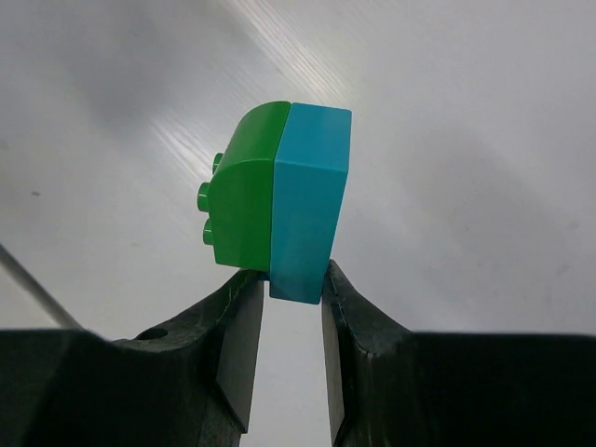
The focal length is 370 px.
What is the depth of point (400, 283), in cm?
31.9
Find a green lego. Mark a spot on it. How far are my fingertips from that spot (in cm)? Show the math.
Where the fingertips would meet: pixel (292, 267), depth ≈ 14.9 cm
Green lego: pixel (237, 199), depth ≈ 10.5 cm
Forward = object depth − fingertip depth = 10.5 − 14.9 = -4.4 cm
Right of the fingertips ≈ -1.4 cm
Down from the fingertips ≈ -2.5 cm
Straight-line distance = √(forward² + right² + down²) = √((-4.4)² + (-1.4)² + (-2.5)²) = 5.3 cm
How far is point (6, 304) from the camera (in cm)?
37.8
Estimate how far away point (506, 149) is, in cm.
29.1
